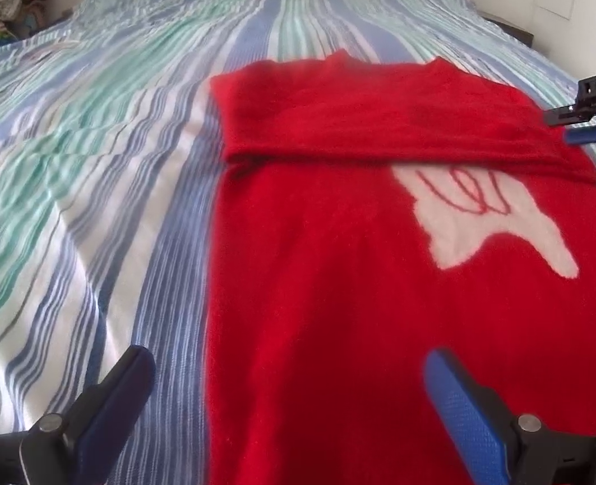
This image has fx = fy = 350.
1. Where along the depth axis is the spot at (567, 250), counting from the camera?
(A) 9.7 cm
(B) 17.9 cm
B
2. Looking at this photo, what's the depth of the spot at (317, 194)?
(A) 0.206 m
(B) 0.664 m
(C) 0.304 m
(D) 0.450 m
A
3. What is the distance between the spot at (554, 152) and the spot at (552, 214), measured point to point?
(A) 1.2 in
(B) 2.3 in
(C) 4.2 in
C
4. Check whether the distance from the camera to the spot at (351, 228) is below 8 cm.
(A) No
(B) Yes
A
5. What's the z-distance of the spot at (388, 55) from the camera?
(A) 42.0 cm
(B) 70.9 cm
A
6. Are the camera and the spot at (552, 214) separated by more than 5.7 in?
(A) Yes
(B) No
A
